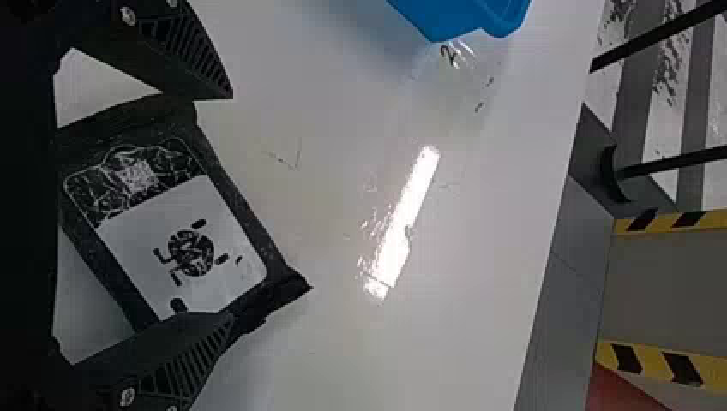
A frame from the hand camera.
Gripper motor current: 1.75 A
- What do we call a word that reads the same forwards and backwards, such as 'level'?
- A palindrome
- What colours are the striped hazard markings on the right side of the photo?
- The hazard markings are yellow and black.
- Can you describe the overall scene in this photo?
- A dark packet with a pale printed panel lies on a smooth white table between two black gripper fingers. A blue plastic object is partly visible at the top, and light reflects off the tabletop. Beyond the table's edge, the floor has striped hazard markings.
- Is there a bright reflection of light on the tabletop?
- Yes, there is.
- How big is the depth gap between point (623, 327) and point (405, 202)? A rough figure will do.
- about 50 inches
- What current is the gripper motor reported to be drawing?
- 1.75 A
